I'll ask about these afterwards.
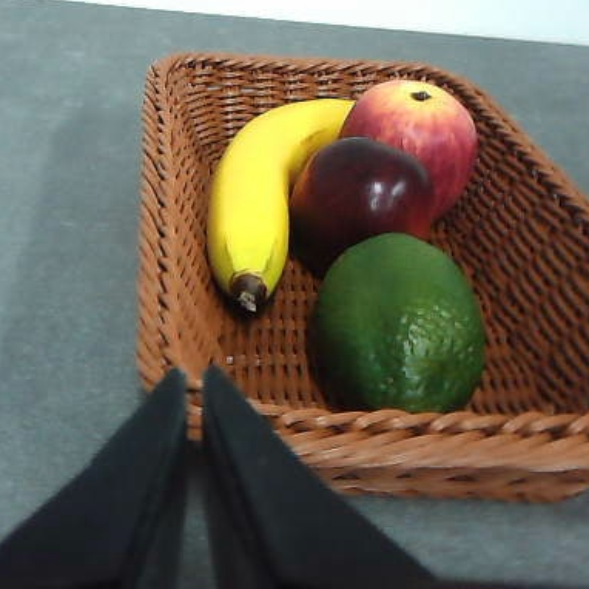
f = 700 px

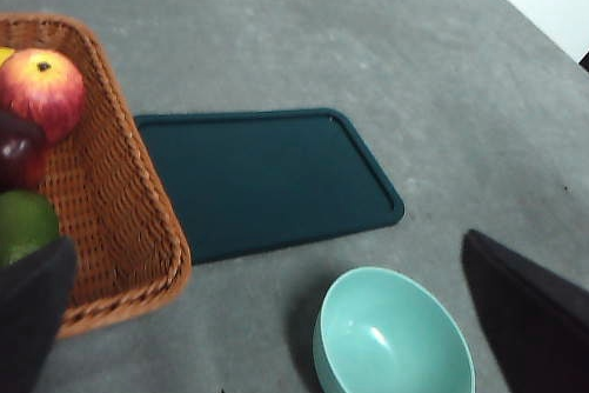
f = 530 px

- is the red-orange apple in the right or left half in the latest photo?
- Left.
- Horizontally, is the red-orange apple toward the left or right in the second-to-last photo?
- Right.
